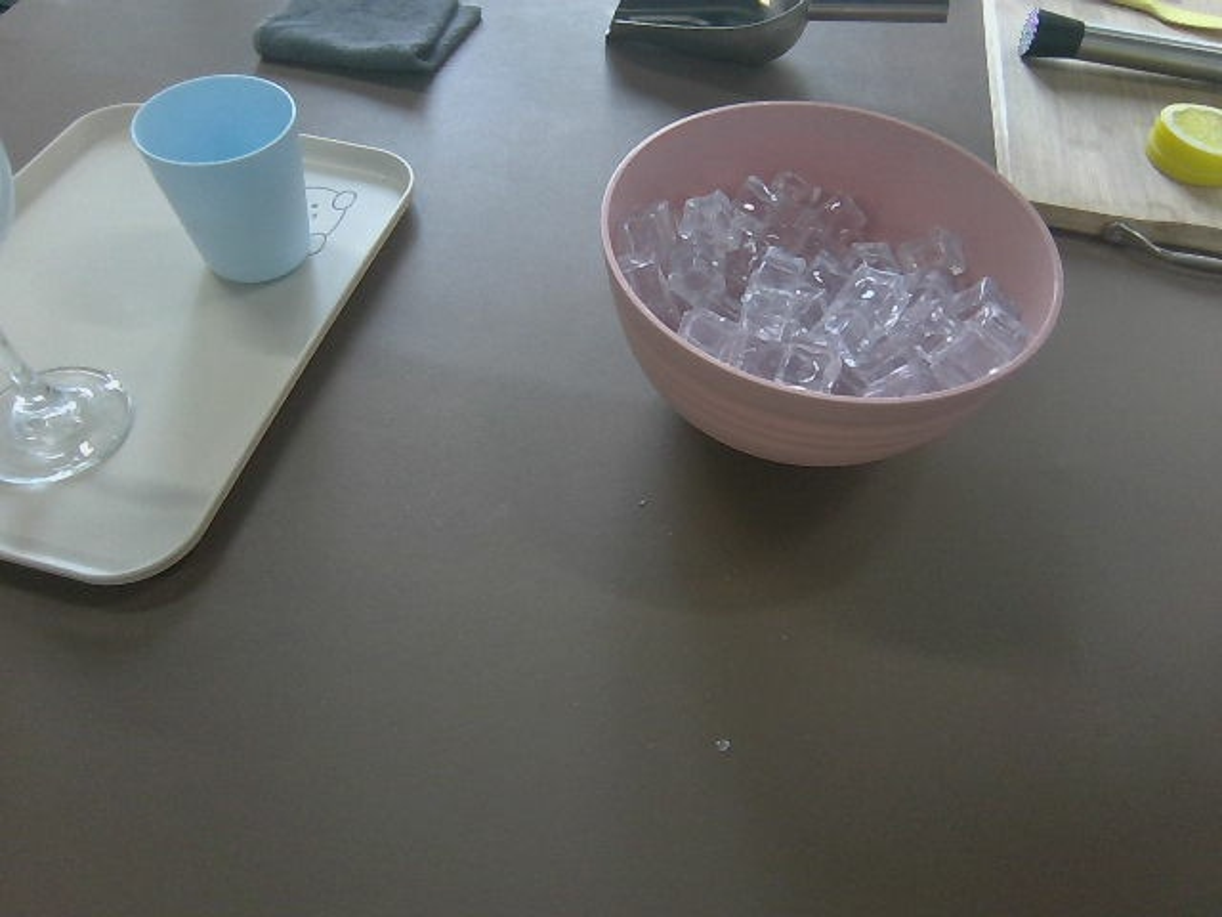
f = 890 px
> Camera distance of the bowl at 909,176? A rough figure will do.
45 cm.
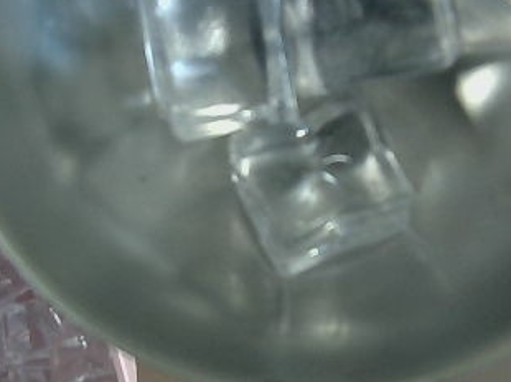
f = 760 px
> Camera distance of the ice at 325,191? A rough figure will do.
10 cm.
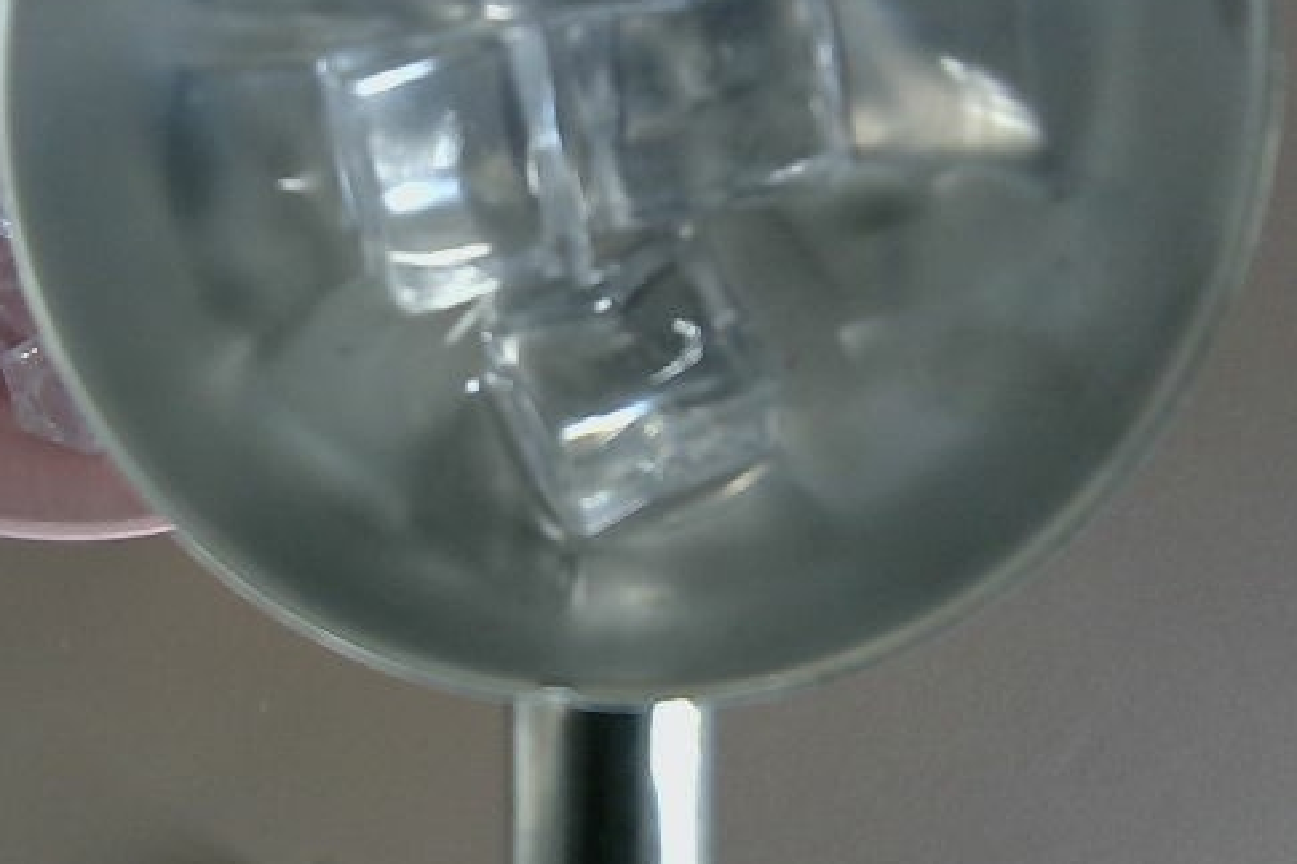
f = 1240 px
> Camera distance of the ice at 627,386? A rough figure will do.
11 cm.
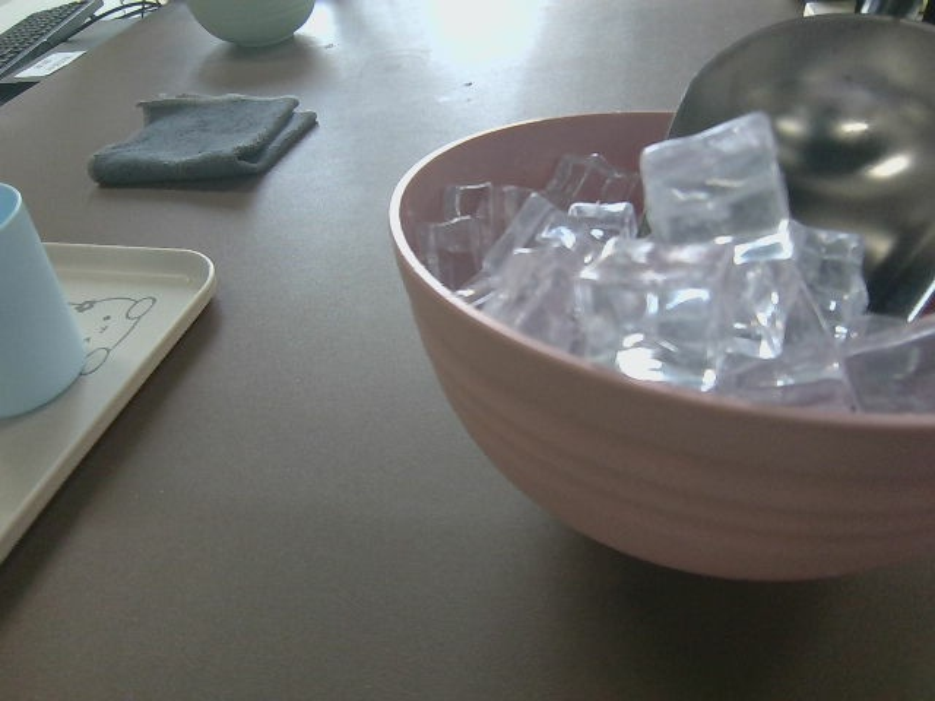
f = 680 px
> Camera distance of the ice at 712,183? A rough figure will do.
17 cm.
